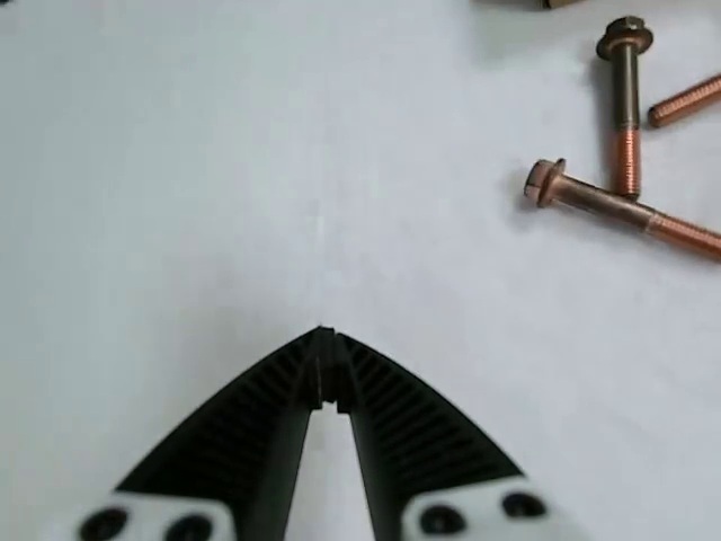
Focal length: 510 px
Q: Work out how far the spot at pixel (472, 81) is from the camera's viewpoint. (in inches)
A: about 9.6 inches
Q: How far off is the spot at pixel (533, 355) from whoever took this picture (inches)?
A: about 7.6 inches
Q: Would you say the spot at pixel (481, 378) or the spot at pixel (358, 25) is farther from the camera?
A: the spot at pixel (358, 25)
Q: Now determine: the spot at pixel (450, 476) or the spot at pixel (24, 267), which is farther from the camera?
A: the spot at pixel (24, 267)
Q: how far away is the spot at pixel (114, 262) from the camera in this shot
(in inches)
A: about 11.1 inches
